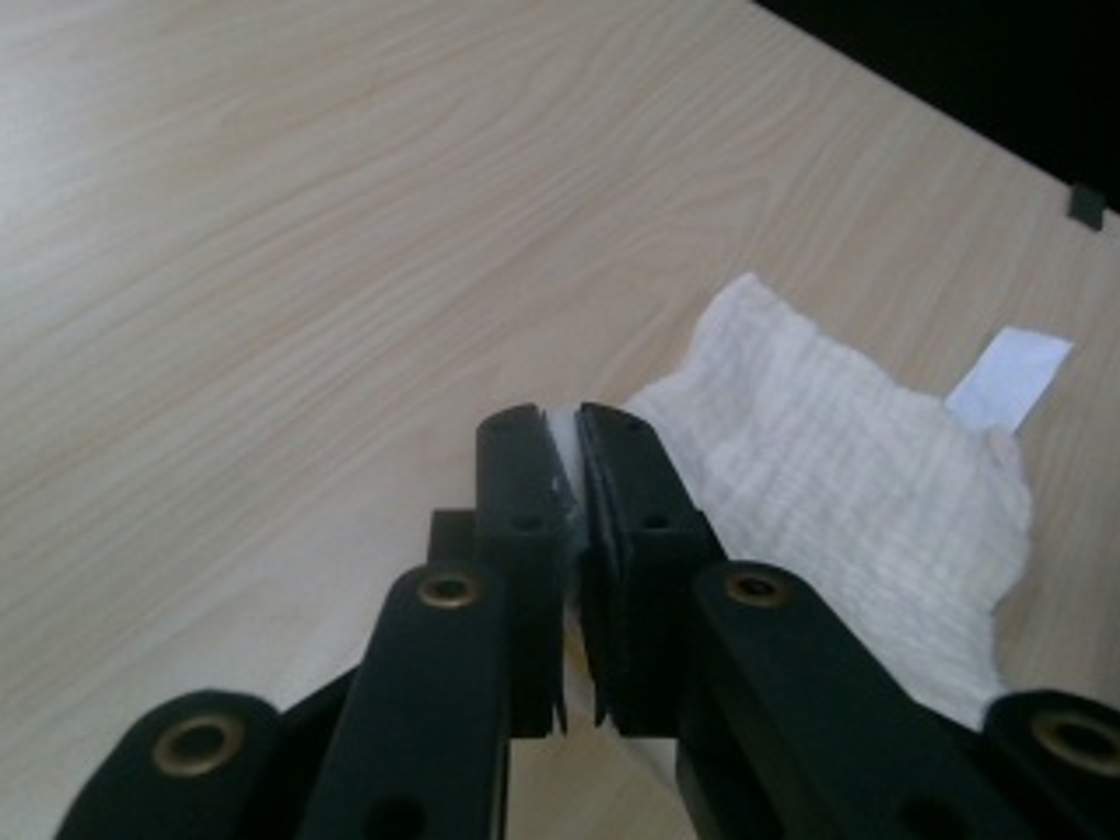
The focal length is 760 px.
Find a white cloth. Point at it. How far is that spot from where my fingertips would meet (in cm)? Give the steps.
Where the fingertips would meet: at (551, 470), depth ~ 11.4 cm
White cloth: at (848, 491), depth ~ 27.3 cm
Forward = object depth - fingertip depth = 27.3 - 11.4 = 15.9 cm
Right of the fingertips ~ 12.1 cm
Down from the fingertips ~ 1.8 cm
Distance = sqrt(forward**2 + right**2 + down**2) = sqrt(15.9**2 + 12.1**2 + 1.8**2) = 20.1 cm
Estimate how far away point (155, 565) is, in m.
0.21
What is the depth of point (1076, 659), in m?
0.27
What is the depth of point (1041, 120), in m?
0.50
